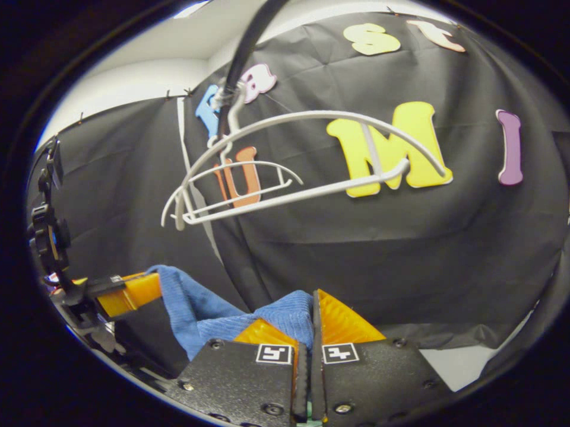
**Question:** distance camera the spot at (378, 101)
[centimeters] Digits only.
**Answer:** 45.9

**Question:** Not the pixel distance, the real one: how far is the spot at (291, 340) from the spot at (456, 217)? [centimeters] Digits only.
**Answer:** 64.9

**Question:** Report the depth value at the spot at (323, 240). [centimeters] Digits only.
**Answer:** 73.0

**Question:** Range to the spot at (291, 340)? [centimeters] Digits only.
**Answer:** 7.1

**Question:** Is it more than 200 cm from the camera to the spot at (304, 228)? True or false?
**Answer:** false

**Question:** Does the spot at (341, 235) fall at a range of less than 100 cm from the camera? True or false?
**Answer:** true

